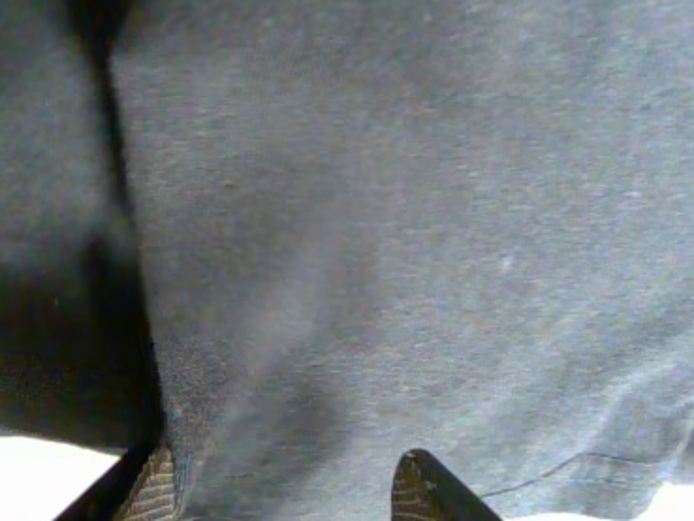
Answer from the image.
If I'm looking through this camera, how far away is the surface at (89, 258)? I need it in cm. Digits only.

8.8

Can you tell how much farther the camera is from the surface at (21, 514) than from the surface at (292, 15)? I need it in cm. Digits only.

3.5

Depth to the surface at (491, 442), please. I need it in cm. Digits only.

13.6

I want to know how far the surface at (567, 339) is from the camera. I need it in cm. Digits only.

13.0

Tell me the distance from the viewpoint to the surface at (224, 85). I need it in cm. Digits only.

8.4

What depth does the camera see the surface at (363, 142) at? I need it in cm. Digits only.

9.6

